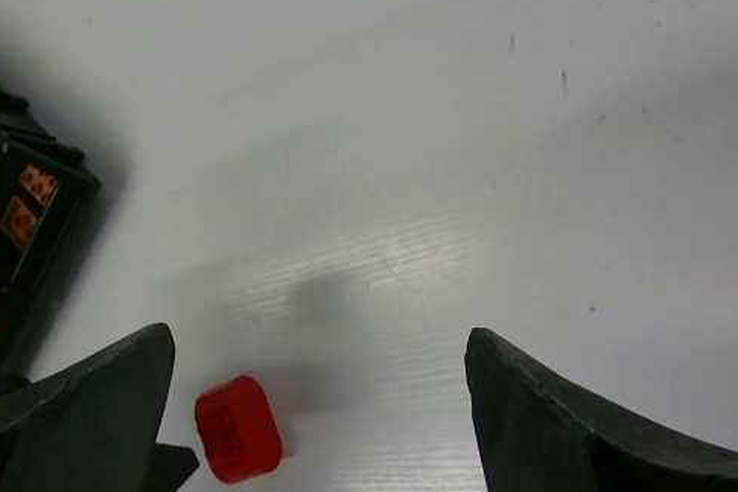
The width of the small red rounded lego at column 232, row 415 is 0.047 metres.
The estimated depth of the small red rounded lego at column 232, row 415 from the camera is 0.368 metres.
